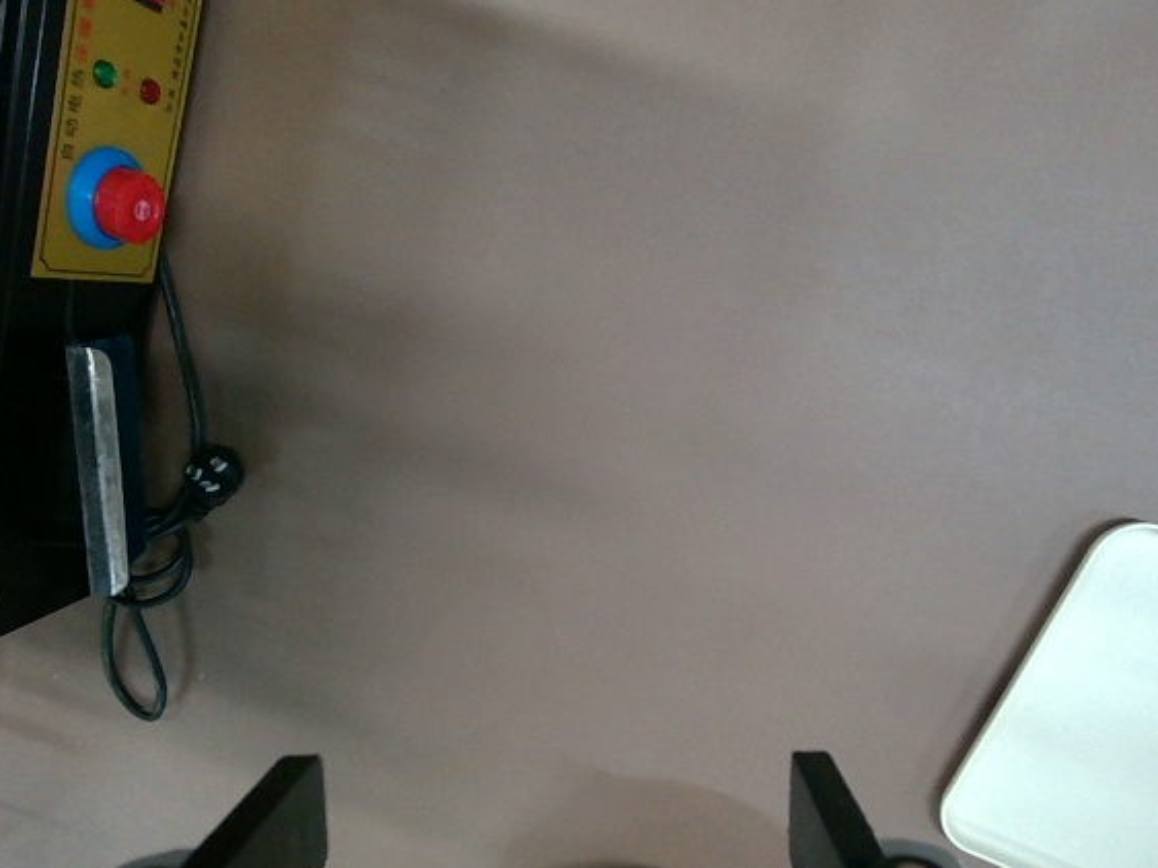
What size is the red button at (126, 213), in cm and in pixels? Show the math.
True size ≈ 3.8 cm
Endpoints: (118, 239), (140, 172)
Apparent size = √((140 - 118)² + (239 - 172)²) = 71 px
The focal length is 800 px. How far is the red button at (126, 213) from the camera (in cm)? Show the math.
Distance from the camera = focal length · true size / apparent size = 800 · 3.8 / 71 = 42.8 cm
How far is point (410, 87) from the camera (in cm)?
47.9
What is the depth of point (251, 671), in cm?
56.4
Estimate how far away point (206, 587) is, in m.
0.556
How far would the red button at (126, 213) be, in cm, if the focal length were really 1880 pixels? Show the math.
Distance from the camera = focal length · true size / apparent size = 1880 · 3.8 / 71 = 100.6 cm
